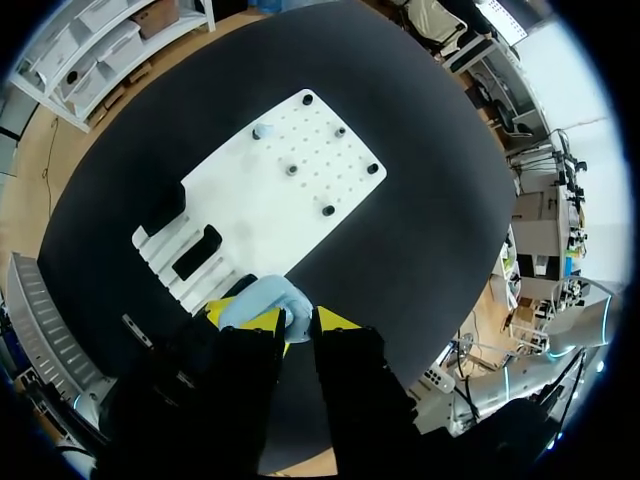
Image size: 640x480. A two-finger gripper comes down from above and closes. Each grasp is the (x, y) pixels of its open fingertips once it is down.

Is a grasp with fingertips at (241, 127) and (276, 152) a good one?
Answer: Yes

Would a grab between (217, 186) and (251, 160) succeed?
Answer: No

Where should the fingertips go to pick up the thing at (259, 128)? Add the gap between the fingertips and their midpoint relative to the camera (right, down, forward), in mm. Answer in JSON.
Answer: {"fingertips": [[245, 137], [278, 135]], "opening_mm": 38, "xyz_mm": [-51, -108, 216]}

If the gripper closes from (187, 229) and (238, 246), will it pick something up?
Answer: Yes

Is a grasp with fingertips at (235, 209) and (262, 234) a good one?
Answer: No

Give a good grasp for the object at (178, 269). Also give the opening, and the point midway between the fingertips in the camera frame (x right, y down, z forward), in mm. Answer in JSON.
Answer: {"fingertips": [[188, 237], [215, 267]], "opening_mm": 43, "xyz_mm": [-110, 20, 203]}

